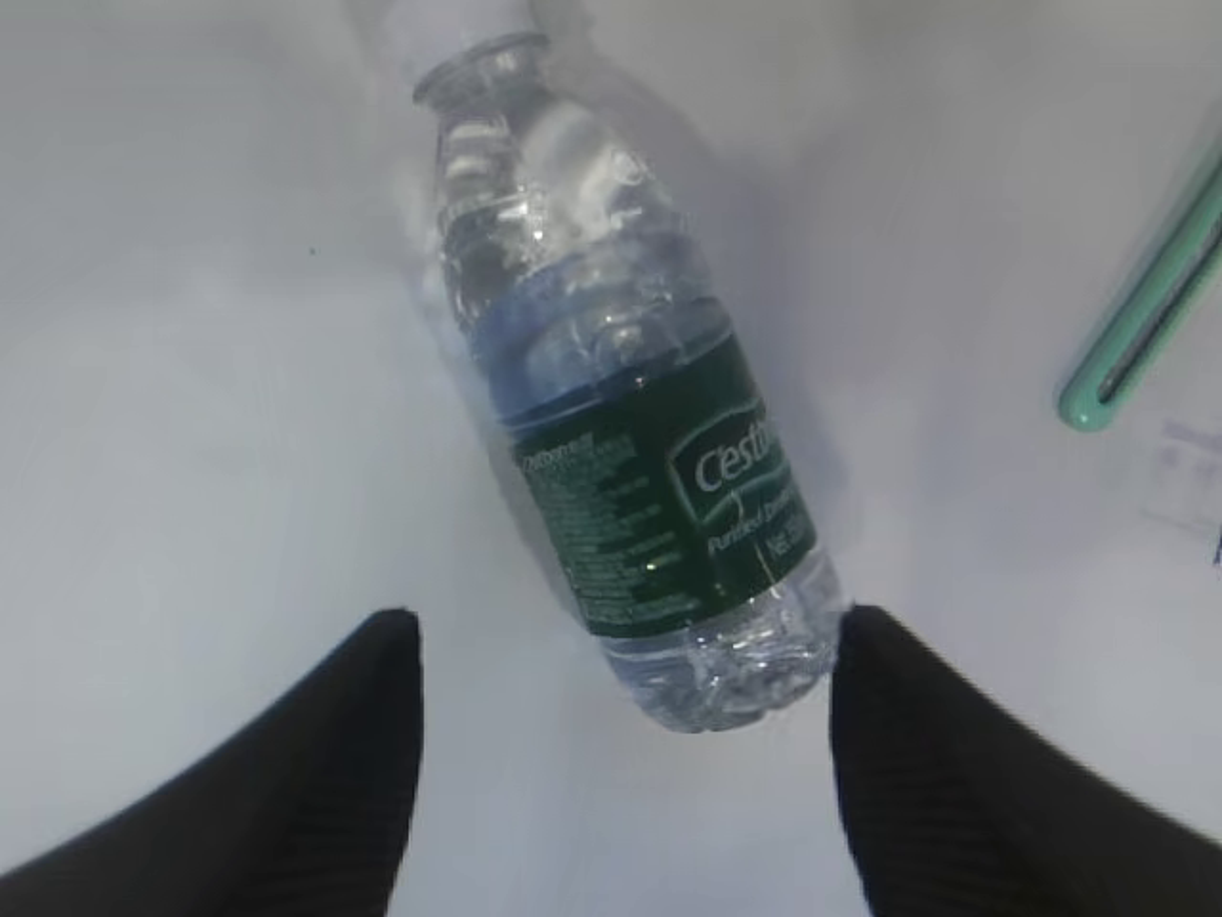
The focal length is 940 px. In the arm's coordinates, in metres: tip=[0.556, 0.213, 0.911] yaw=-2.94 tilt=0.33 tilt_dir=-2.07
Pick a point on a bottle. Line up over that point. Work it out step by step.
Bottle: pixel (592, 319)
Spot straight below the gripper: (511, 487)
Gap right in the image ≈ 0.011 m
Gap up in the image ≈ 0.046 m
Image right, in the arm's axes = (cos(yaw), sin(yaw)) = (cos(-2.94), sin(-2.94)) = (-0.980, -0.200)
Image up, in the arm's axes = (-sin(yaw), cos(yaw)) = (0.200, -0.980)
Move = gap right * image right + gap up * image up = 0.011 * (-0.980, -0.200) + 0.046 * (0.200, -0.980) = (-0.002, -0.047) m
New position = tip + move = (0.556, 0.213) + (-0.002, -0.047) = (0.554, 0.166) m
Distance to move = sqrt((-0.002)^2 + (-0.047)^2) = 0.047 m
Lined up to begin with (within 0.02 m)? 0.047 >= 0.02, so no
